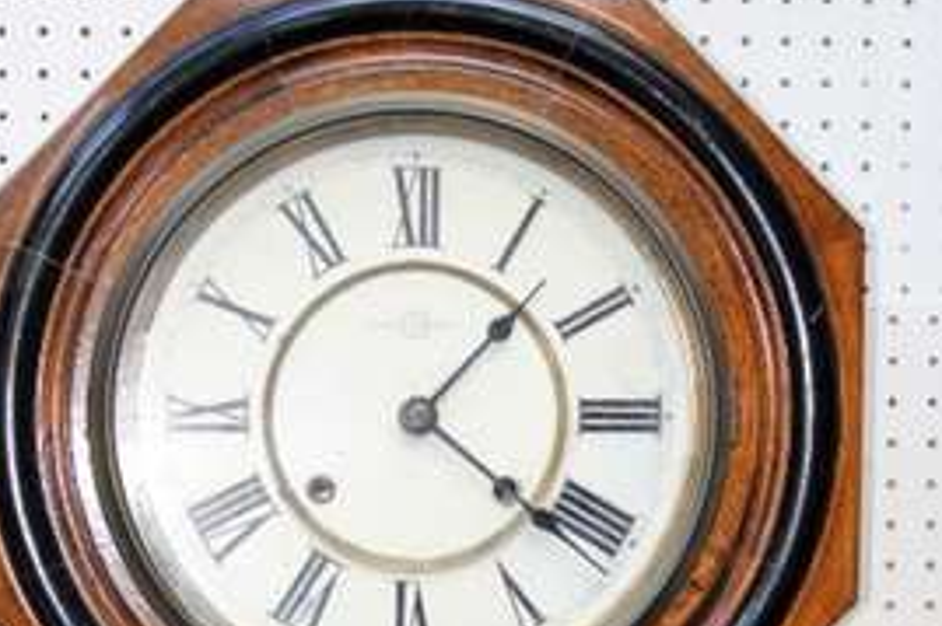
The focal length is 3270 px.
| the black ebonized bezel at (x=50, y=271) distance from lens (cm) | 140 |
| the clock glass at (x=411, y=414) distance from the black ebonized bezel at (x=50, y=271) (cm) | 17 |
